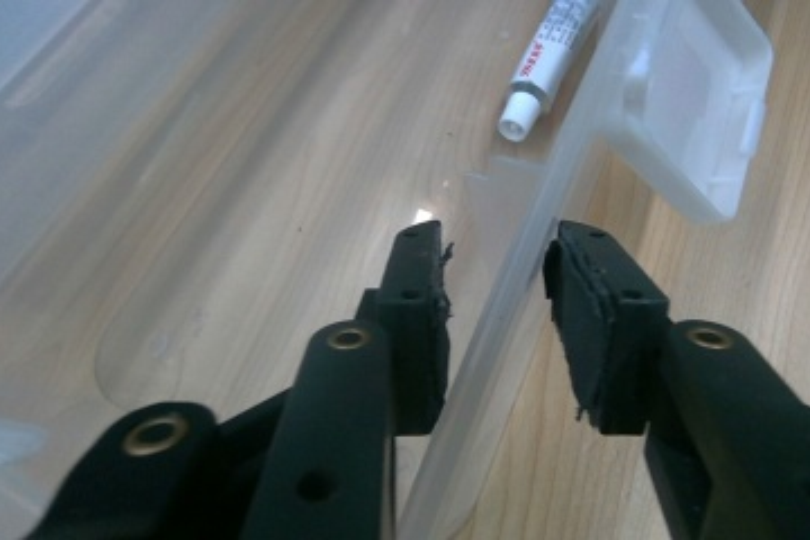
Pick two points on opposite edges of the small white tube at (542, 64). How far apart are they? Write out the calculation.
Actual span ≈ 1.9 cm
Opposite edges: (523, 54), (561, 74)
Span in the image = √((561 - 523)² + (74 - 54)²) = 43 px
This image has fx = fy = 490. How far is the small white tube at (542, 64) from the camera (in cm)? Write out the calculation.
Depth = focal length × actual span / span in the image = 490 × 1.9 / 43 = 21.7 cm
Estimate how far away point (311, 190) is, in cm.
22.8
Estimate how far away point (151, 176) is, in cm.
24.7
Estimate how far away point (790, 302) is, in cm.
17.5
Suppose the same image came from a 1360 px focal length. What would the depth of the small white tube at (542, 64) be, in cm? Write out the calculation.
Depth = focal length × actual span / span in the image = 1360 × 1.9 / 43 = 60.1 cm
